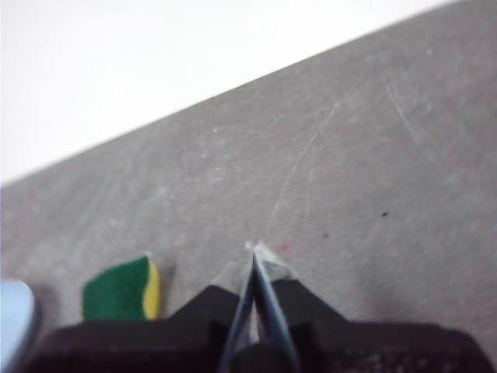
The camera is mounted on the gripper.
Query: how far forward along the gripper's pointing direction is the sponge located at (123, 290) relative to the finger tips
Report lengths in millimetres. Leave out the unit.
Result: 126
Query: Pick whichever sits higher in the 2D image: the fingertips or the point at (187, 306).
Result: the fingertips
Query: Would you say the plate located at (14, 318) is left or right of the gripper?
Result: left
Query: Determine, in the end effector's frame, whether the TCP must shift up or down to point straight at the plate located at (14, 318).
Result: down
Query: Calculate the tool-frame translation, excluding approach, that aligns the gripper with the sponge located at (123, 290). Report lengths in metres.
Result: 0.109 to the left and 0.115 down
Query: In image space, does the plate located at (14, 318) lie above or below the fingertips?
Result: below
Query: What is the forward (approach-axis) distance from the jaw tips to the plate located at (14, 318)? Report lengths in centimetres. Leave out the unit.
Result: 17.9
